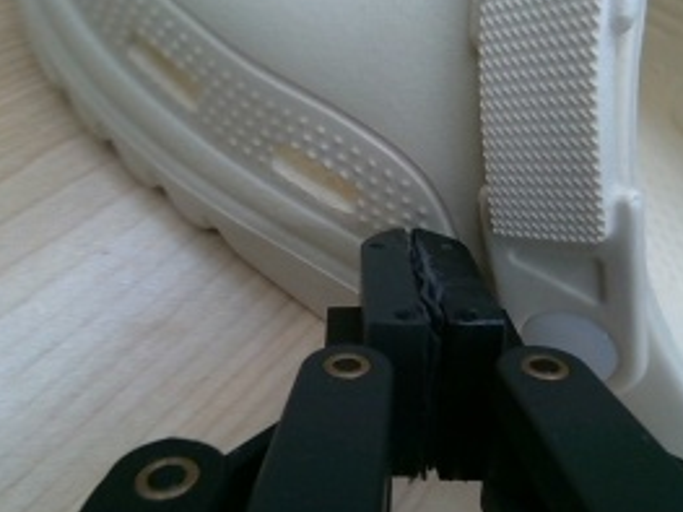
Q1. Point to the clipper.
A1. not in the image

Q2. Length of the straight line joining the surface at (219, 479) and the surface at (603, 266) in mm?
A2. 60 mm

Q3. What's the straight distance from the surface at (393, 66) over to the surface at (338, 191) in mm?
A3. 22 mm

Q4. At which pixel can you see the clog, and how far away, in mm?
A4. (349, 76), 94 mm

